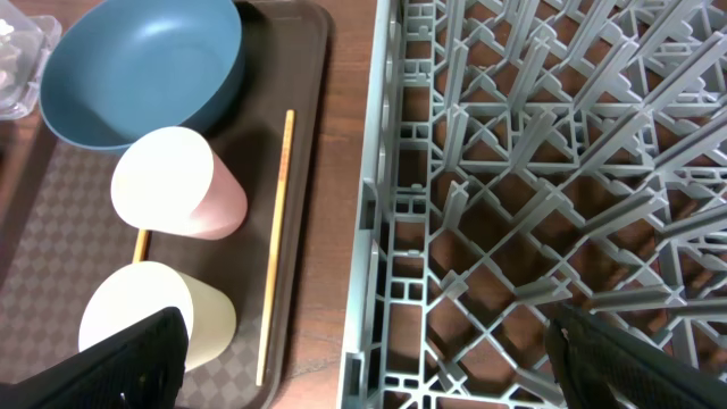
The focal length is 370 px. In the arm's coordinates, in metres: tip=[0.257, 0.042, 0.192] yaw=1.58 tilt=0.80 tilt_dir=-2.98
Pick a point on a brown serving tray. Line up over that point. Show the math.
Brown serving tray: pixel (66, 240)
Spot straight below the gripper: (400, 339)
Error right in the picture ≈ -0.314 m
Error up in the picture ≈ 0.086 m
Picture right, in the arm's axes = (cos(yaw), sin(yaw)) = (cos(1.58), sin(1.58)) = (-0.009, 1.000)
Picture up, in the arm's axes = (-sin(yaw), cos(yaw)) = (-1.000, -0.009)
Move = error right · picture right + error up · picture up = -0.314 · (-0.009, 1.000) + 0.086 · (-1.000, -0.009) = (-0.083, -0.315) m
Target = tip + move = (0.257, 0.042) + (-0.083, -0.315) = (0.174, -0.273) m
Length of the move = √((-0.083)² + (-0.315)²) = 0.326 m
Lined up to begin with (within 0.02 m)? 0.326 ≥ 0.02, so no
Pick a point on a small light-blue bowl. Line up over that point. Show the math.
Small light-blue bowl: pixel (142, 75)
Spot straight below the gripper: (400, 339)
Error right in the picture ≈ -0.269 m
Error up in the picture ≈ 0.265 m
Picture right, in the arm's axes = (cos(yaw), sin(yaw)) = (cos(1.58), sin(1.58)) = (-0.009, 1.000)
Picture up, in the arm's axes = (-sin(yaw), cos(yaw)) = (-1.000, -0.009)
Move = error right · picture right + error up · picture up = -0.269 · (-0.009, 1.000) + 0.265 · (-1.000, -0.009) = (-0.263, -0.271) m
Target = tip + move = (0.257, 0.042) + (-0.263, -0.271) = (-0.006, -0.229) m
Length of the move = √((-0.263)² + (-0.271)²) = 0.378 m
Lined up to begin with (within 0.02 m)? 0.378 ≥ 0.02, so no
